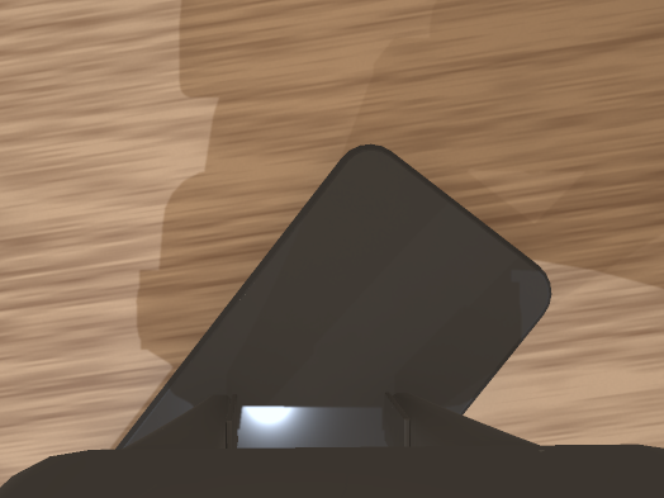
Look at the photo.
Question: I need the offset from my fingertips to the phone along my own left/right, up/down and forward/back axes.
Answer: Right by 1.4 centimetres, up by 2.6 centimetres, forward by 0.4 centimetres.

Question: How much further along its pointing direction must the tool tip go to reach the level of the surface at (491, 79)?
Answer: Roughly 1.1 centimetres.

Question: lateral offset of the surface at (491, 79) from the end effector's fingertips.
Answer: Right by 5.1 centimetres.

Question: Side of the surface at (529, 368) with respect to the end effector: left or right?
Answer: Right.

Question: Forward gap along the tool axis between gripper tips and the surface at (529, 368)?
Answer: Roughly 1.1 centimetres.

